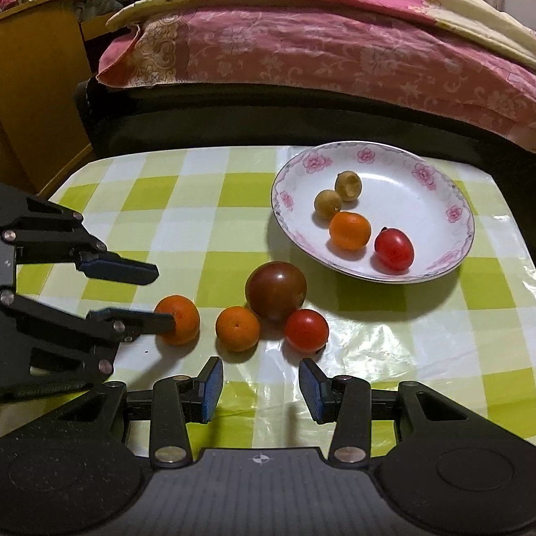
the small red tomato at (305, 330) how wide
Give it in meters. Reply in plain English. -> Approximately 0.029m.
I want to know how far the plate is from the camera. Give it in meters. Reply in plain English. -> Around 0.273m.
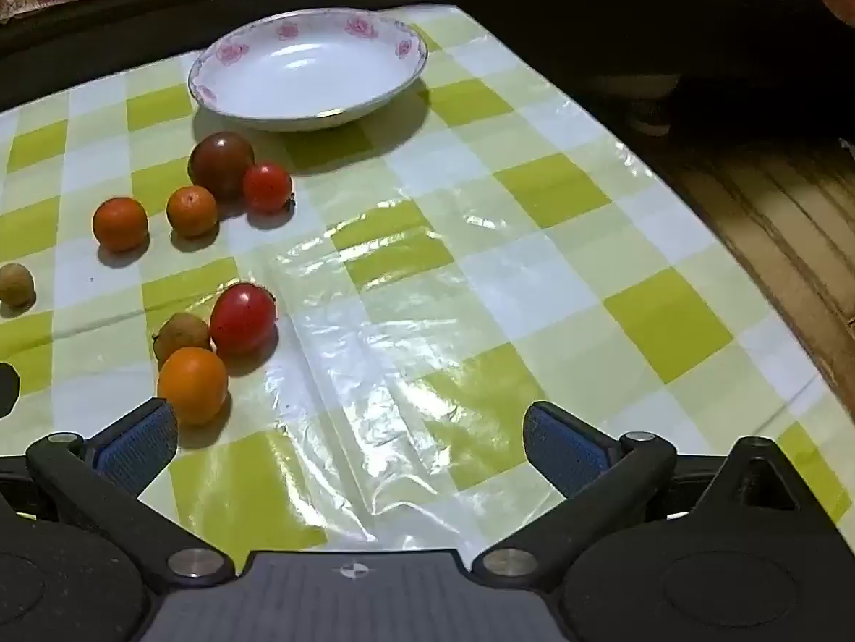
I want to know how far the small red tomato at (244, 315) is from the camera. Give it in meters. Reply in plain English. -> Around 0.241m.
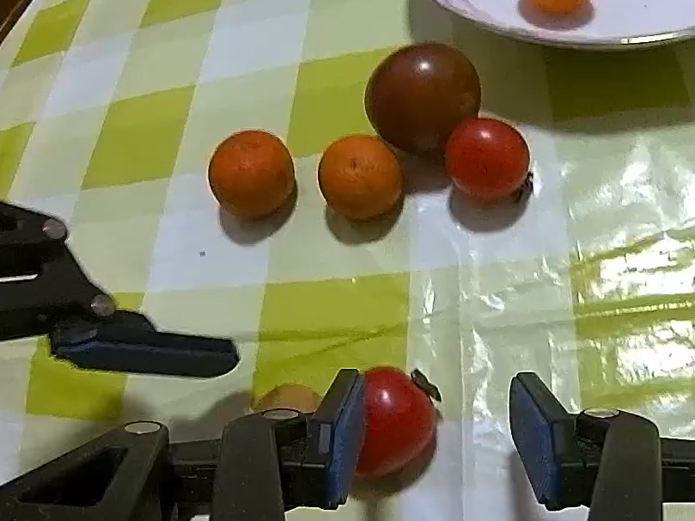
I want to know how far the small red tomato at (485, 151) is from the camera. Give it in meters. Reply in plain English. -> Around 0.211m.
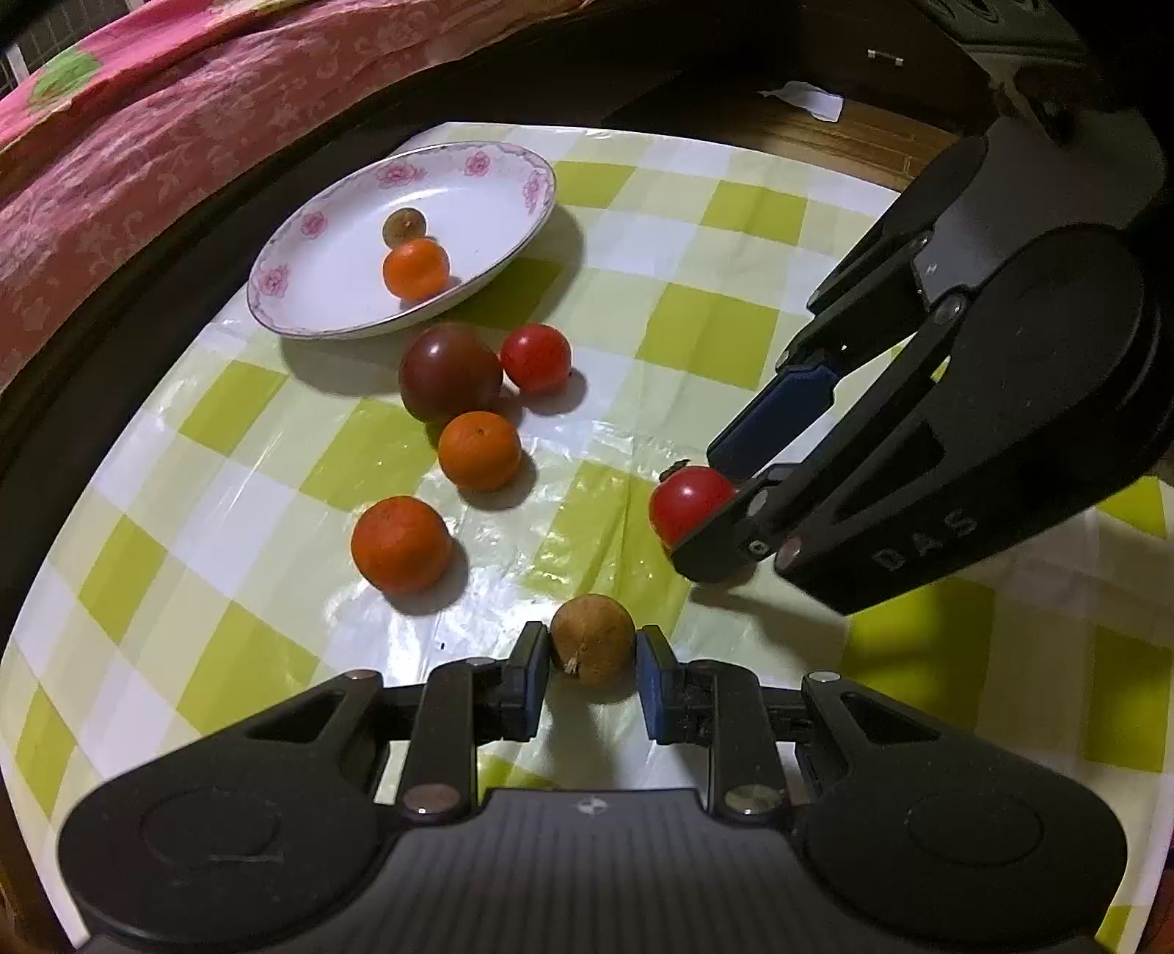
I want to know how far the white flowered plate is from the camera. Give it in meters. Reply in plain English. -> Around 0.292m.
